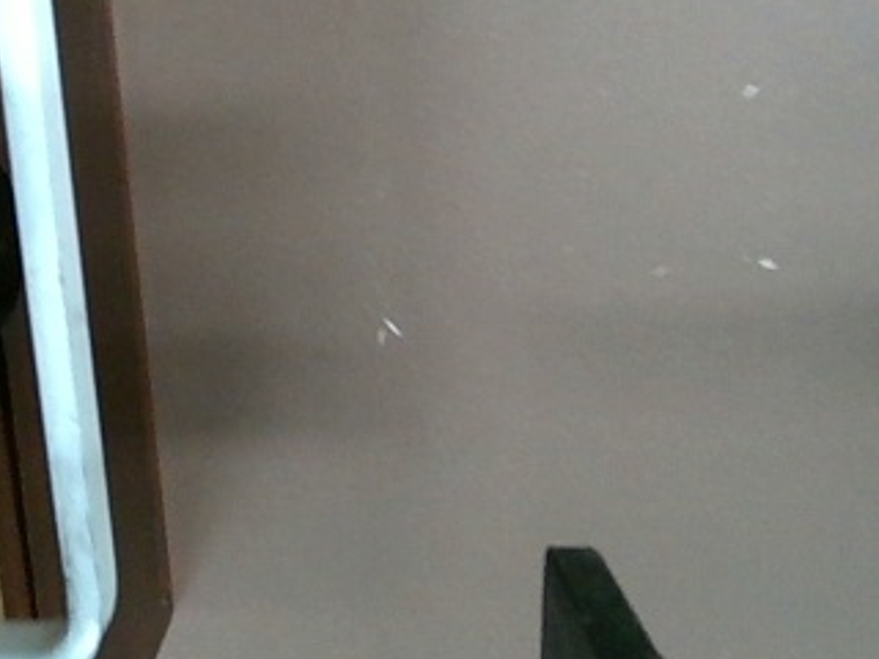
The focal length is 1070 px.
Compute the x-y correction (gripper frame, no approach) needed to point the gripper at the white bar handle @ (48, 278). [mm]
The alignment correction needed for the white bar handle @ (48, 278) in gripper coordinates is 36 millimeters to the left and 45 millimeters up.
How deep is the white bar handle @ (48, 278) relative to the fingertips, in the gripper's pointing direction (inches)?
Ignoring sideways offset, the white bar handle @ (48, 278) is ahead of the fingertips along the tool axis by 1.5 inches.
